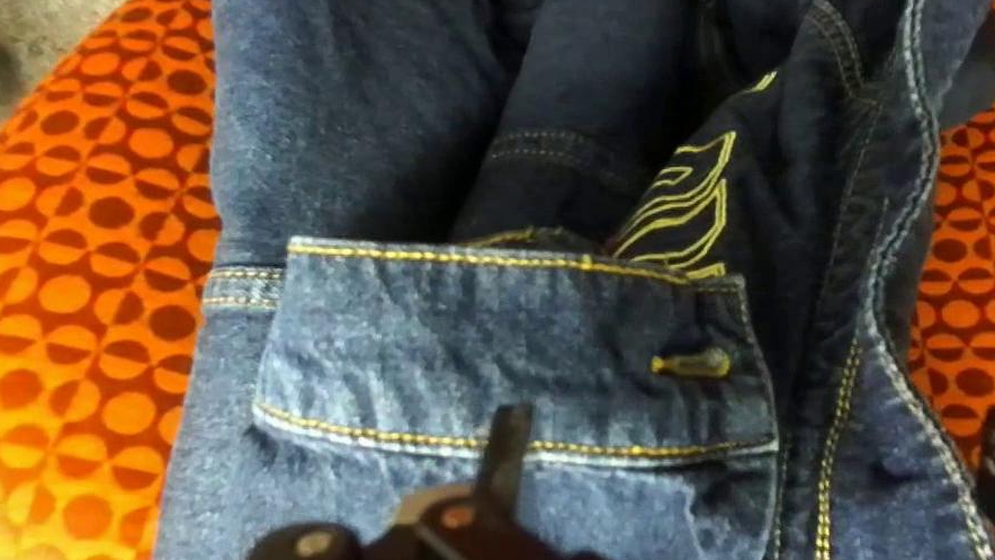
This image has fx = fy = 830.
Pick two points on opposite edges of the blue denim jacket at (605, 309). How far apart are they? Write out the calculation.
True size ≈ 18.8 cm
Edges: (205, 314), (912, 306)
Size in pixels = √((912 - 205)² + (314 - 306)²) = 707 px
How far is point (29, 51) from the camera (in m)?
1.241
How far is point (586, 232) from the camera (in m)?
0.269
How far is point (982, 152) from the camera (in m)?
0.342
